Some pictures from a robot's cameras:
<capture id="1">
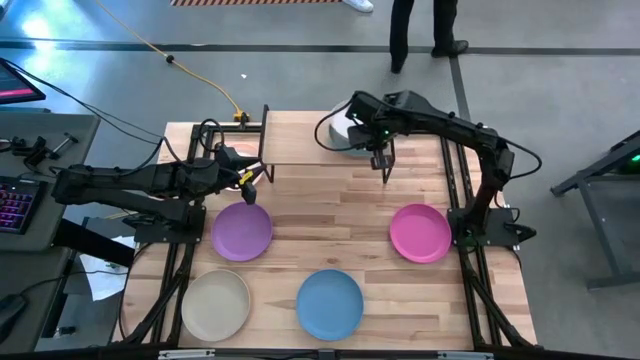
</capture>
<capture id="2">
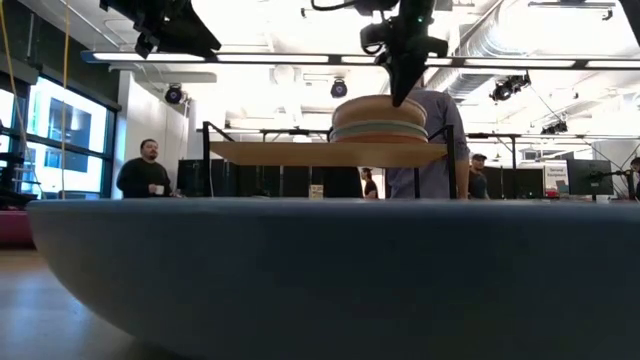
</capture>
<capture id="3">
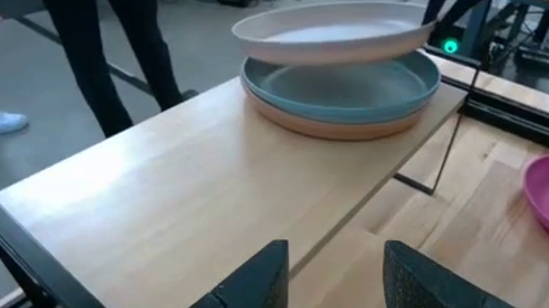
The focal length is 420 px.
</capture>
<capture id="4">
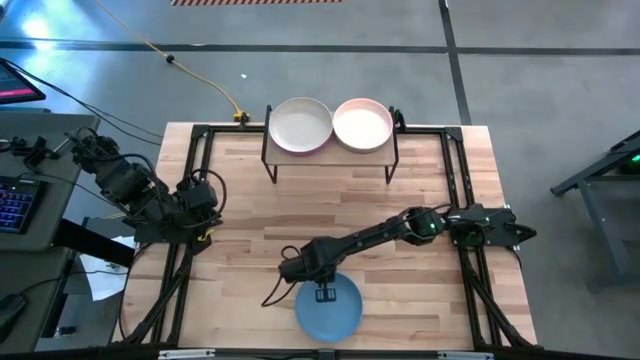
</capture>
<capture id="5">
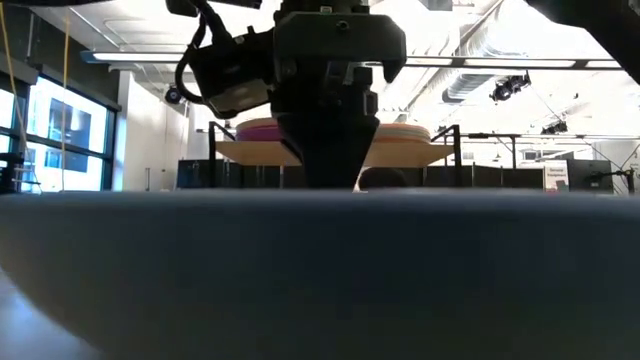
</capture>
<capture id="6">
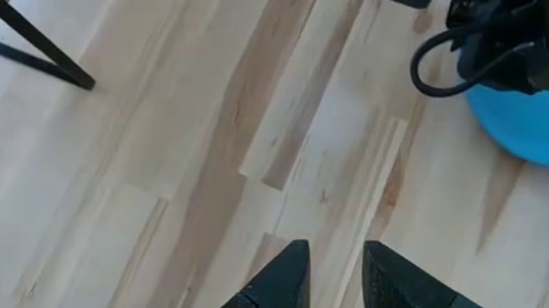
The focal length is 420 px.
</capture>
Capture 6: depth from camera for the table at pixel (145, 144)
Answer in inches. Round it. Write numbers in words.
Sixteen inches
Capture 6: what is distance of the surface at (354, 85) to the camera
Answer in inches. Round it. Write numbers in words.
Seventeen inches
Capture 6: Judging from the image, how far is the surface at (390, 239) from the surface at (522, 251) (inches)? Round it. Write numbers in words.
Five inches
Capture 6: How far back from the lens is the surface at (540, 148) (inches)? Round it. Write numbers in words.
Sixteen inches
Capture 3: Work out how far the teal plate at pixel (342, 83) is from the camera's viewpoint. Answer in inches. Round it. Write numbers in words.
Sixteen inches
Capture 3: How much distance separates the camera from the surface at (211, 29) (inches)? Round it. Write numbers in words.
One hundred twenty-eight inches
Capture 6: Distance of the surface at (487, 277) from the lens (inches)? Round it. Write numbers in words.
Fifteen inches
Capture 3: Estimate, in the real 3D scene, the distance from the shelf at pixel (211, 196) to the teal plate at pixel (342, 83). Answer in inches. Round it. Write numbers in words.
Seven inches
